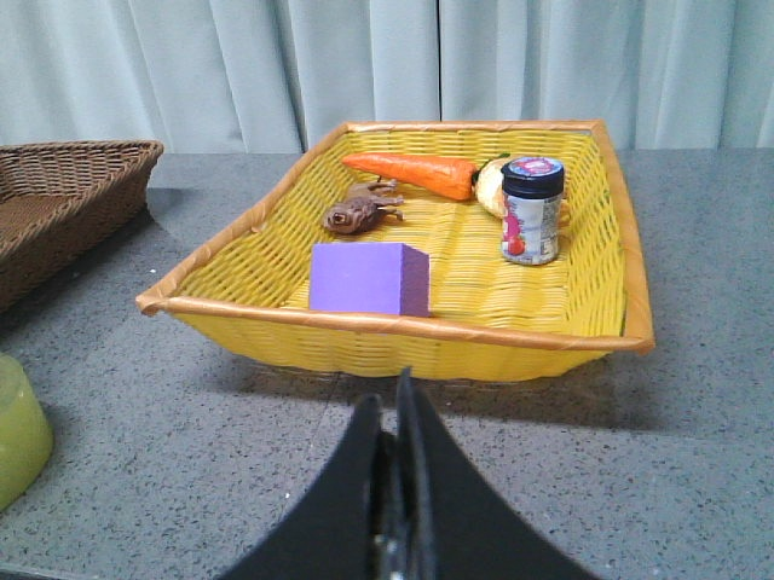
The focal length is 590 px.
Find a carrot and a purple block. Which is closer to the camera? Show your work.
Carrot: pixel (411, 177), depth ≈ 60.8 cm
Purple block: pixel (367, 277), depth ≈ 34.8 cm
Depths: 34.8 < 60.8
Answer: purple block
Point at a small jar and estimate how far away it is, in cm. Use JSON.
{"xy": [532, 208], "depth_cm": 46.2}
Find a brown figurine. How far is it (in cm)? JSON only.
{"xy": [359, 213], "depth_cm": 55.0}
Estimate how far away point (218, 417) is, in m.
0.374
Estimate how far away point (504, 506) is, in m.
0.075
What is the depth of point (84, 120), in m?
0.896
